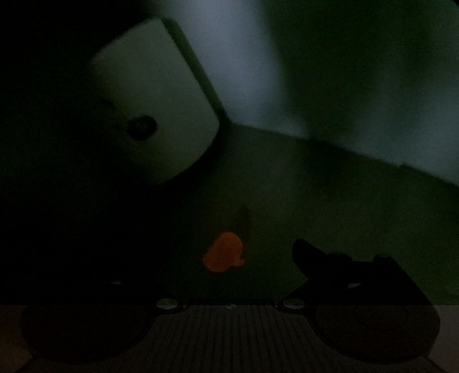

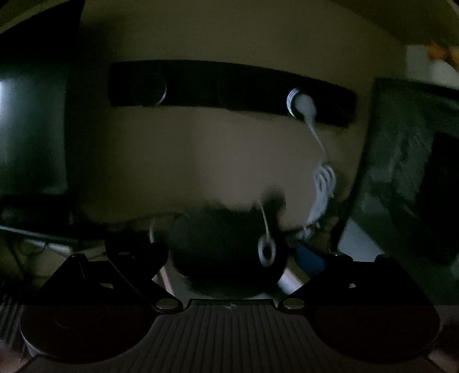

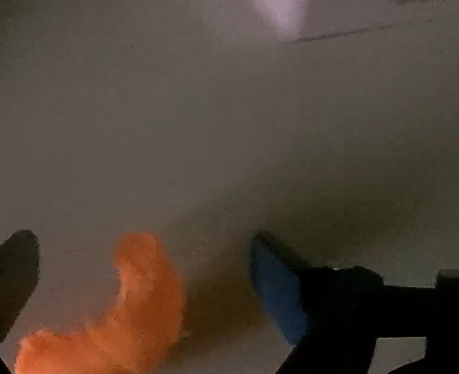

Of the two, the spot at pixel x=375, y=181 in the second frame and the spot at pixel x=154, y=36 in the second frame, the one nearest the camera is the spot at pixel x=154, y=36 in the second frame.
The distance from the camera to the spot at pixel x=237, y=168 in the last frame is 22.5 cm.
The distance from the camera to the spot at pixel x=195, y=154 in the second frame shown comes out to 39.5 cm.
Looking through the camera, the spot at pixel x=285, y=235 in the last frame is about 20.7 cm away.
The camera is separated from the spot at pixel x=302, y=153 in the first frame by 31.0 cm.
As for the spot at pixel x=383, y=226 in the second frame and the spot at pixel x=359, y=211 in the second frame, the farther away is the spot at pixel x=359, y=211 in the second frame.
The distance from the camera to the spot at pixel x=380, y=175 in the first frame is 23.6 cm.
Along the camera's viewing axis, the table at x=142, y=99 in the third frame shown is 24.4 cm out.
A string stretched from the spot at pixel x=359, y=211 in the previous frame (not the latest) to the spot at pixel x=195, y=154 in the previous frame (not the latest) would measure 34.6 cm.
